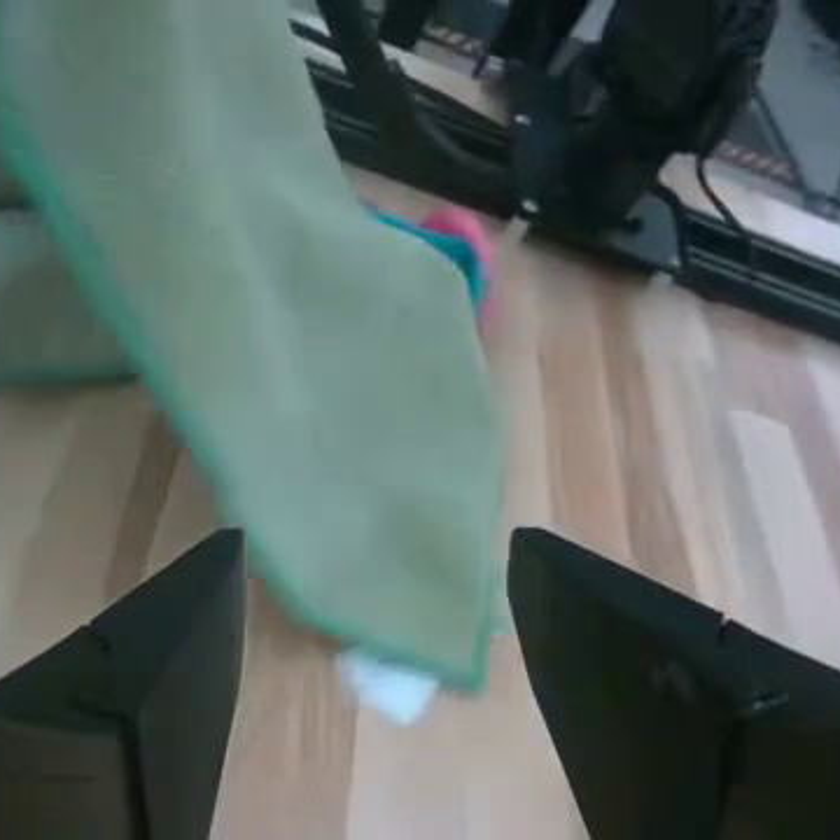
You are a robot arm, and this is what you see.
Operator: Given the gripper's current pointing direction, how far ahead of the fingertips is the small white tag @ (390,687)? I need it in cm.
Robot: 14.3 cm
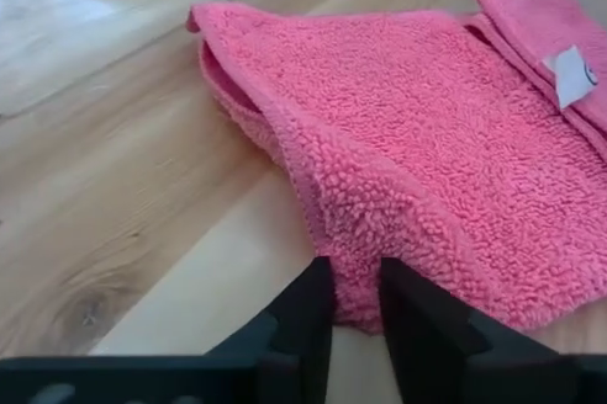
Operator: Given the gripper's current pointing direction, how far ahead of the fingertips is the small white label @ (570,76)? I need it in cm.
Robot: 7.3 cm
